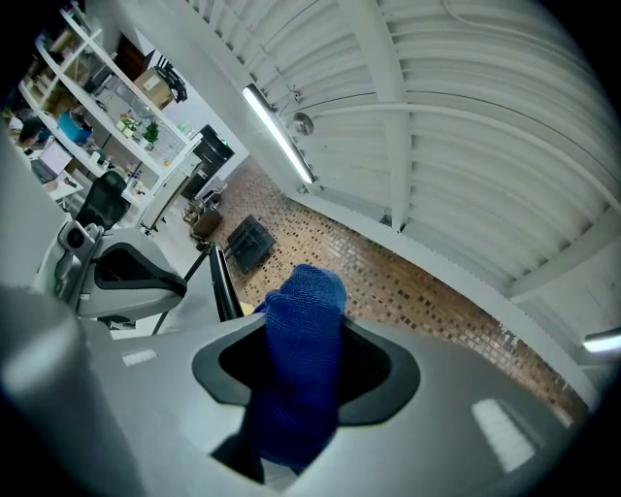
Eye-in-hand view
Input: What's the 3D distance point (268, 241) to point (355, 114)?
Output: 1.77 m.
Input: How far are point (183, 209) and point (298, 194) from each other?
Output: 3.85 m.
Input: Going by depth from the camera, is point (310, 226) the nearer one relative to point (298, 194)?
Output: Yes.
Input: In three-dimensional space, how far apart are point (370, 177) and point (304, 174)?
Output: 0.67 m.
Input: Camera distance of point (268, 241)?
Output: 2.05 m.
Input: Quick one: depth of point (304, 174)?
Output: 1.45 m.
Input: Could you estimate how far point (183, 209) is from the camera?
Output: 3.71 m.
